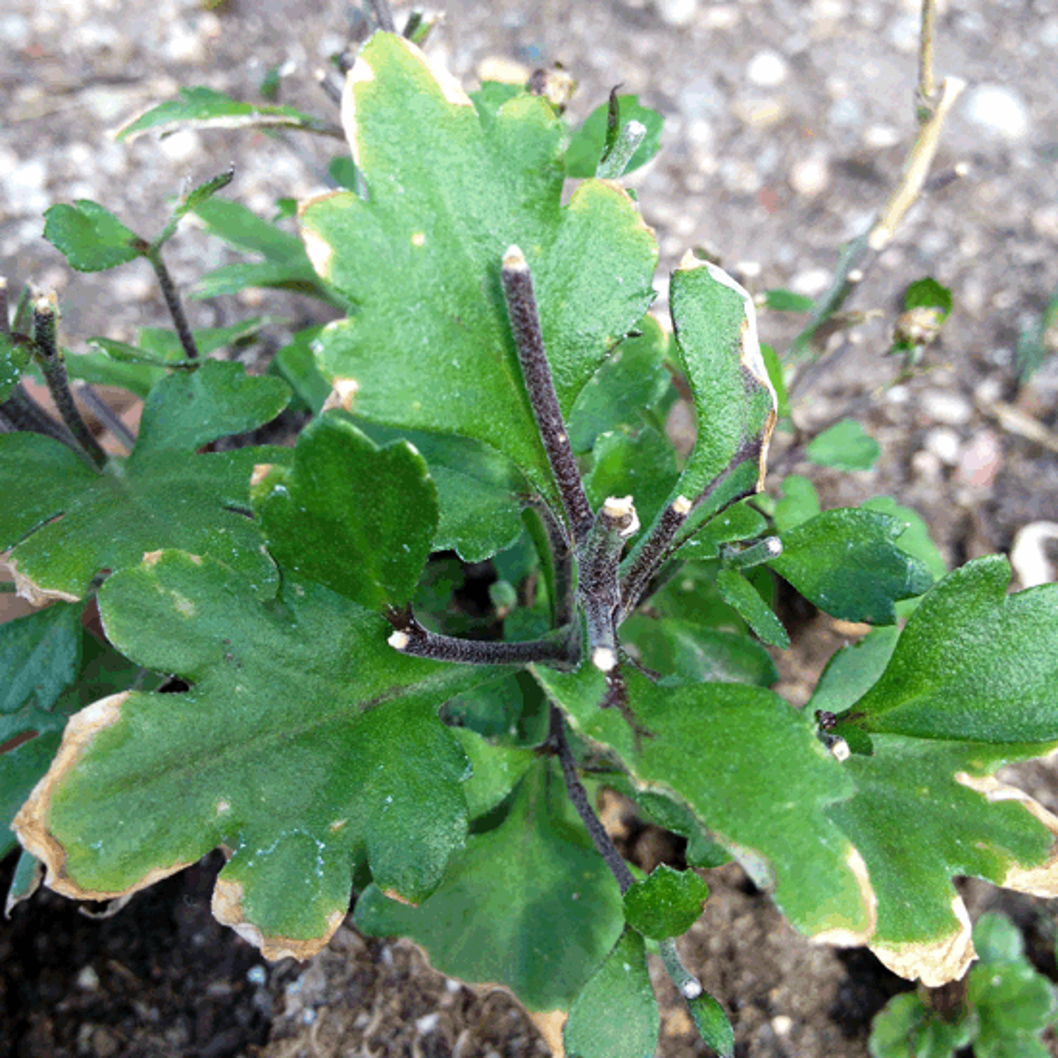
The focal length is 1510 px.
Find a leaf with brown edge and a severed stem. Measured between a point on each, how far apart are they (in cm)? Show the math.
Leaf with brown edge: pixel (254, 756), depth ≈ 15.6 cm
Severed stem: pixel (543, 389), depth ≈ 14.9 cm
Offset across the image ≈ 4.8 cm
Depth offset = 15.6 - 14.9 = 0.7 cm
Total distance = √(offset across the image² + depth offset²) = √(4.8² + 0.7²) = 4.9 cm
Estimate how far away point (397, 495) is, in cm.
14.4
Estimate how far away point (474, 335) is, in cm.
15.1
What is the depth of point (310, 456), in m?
0.141
